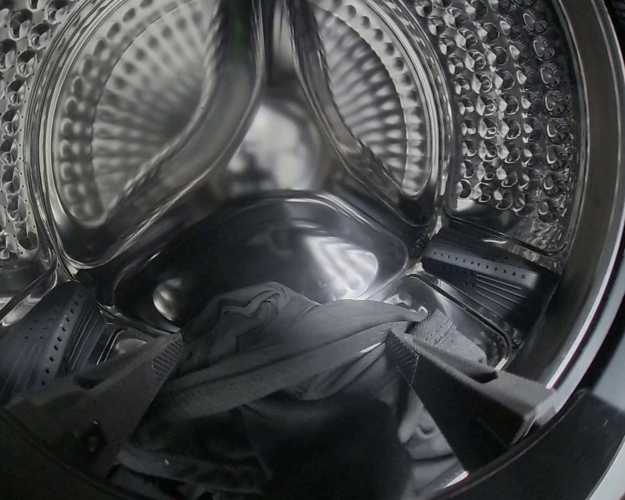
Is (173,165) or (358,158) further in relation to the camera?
(358,158)

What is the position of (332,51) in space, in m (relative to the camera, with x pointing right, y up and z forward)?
(0.026, 0.182, 0.154)

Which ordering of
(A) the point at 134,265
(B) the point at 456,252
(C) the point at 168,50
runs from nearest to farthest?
(C) the point at 168,50 → (A) the point at 134,265 → (B) the point at 456,252

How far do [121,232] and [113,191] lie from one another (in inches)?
1.55

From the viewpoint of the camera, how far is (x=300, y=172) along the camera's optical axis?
6.97 inches

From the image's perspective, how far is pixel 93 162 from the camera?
0.402ft

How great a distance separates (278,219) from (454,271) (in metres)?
0.208

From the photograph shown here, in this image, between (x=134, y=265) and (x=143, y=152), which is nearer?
(x=143, y=152)

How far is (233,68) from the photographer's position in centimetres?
12.7

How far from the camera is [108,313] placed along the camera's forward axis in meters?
0.162

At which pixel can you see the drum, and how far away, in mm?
(147, 97), 117 mm

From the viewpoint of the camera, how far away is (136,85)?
0.108m

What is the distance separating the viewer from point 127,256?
0.521ft

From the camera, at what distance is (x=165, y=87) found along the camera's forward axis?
11.9 cm

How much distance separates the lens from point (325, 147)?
0.579 ft

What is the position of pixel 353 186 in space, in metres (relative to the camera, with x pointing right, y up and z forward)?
(0.041, 0.062, 0.209)

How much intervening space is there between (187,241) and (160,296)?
77 millimetres
